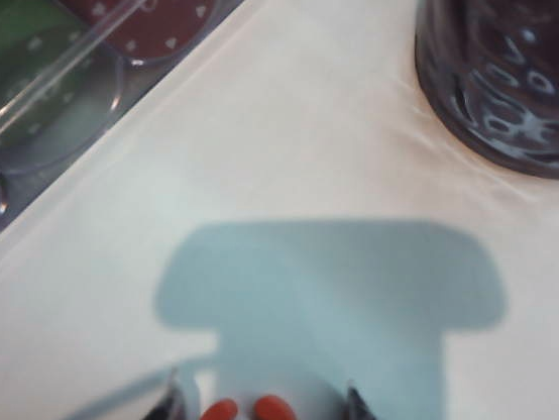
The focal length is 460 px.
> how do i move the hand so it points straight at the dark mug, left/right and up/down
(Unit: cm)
4.5 right, 6.4 up
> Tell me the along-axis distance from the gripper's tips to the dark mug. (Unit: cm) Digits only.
2.2
